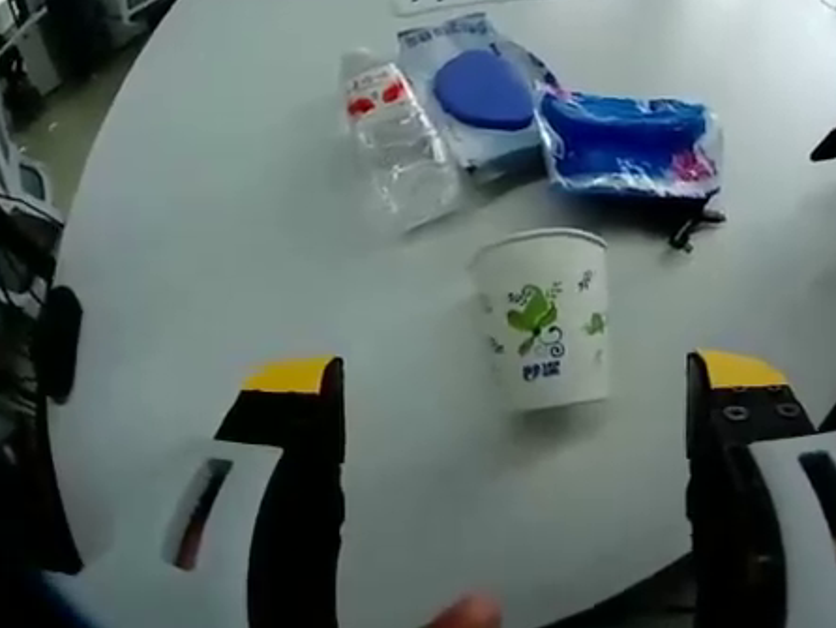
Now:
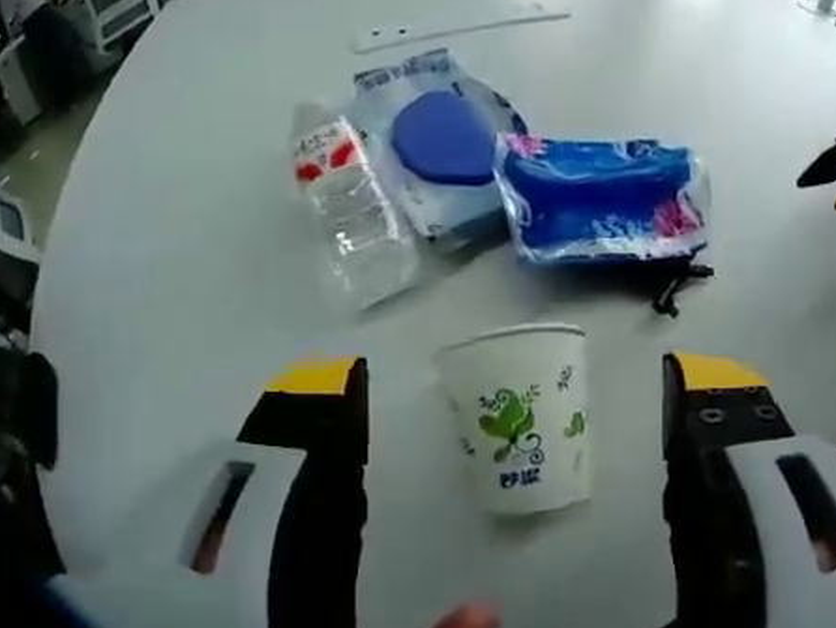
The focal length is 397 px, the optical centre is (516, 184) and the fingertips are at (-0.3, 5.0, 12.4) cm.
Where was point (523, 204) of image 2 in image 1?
[557, 139]
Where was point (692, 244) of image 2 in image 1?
[706, 189]
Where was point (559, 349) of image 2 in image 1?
[581, 254]
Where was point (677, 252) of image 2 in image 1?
[693, 194]
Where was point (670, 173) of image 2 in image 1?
[687, 124]
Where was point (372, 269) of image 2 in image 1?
[419, 190]
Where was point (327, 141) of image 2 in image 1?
[378, 81]
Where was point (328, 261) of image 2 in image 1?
[375, 187]
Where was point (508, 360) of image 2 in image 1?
[535, 261]
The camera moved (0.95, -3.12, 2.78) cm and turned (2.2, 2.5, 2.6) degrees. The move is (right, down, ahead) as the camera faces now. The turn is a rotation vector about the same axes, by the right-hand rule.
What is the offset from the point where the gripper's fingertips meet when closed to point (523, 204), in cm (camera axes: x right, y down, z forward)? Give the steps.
Match in image 1: (557, 139)
Lens distortion: small
Without the rotation = (557, 139) rotated by (-2.2, -2.5, -2.6) degrees = (538, 153)
Disparity in y = 153 - 204 = -51 px
Pixels from centre = 153 - 184 = -31 px
Depth = (focal length × move down - pixels from centre × move ahead) / disparity = (397 × (-3.12) - (-31) × 2.78) / (-51) = (-1238.64 - (-86.18)) / (-51) = -1152.46 / (-51) = 22.6 cm
Right of the camera = (x - centre x) × depth / focal length = (523 - 516) × 22.6 / 397 = 0.4 cm
Down from the camera = (y - centre y) × depth / focal length = (204 - 184) × 22.6 / 397 = 1.1 cm
From the fingertips = (right, down, depth) - fingertips = (0.4, 1.1, 22.6) - (-0.3, 5.0, 12.4) = (0.7, -3.9, 10.2) cm
Would the fingertips close on that exact spot? no
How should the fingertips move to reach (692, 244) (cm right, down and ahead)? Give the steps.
Match in image 1: (706, 189)
Lens distortion: too large to triangulate
Depth ≈ 23.7 cm
Right of the camera ≈ 11.4 cm
Down from the camera ≈ 3.9 cm
From the fingertips = (right, down, depth) - fingertips = (11.4, 3.9, 23.7) - (-0.3, 5.0, 12.4) = (11.7, -1.1, 11.3) cm
Would the fingertips close on that exact spot? no
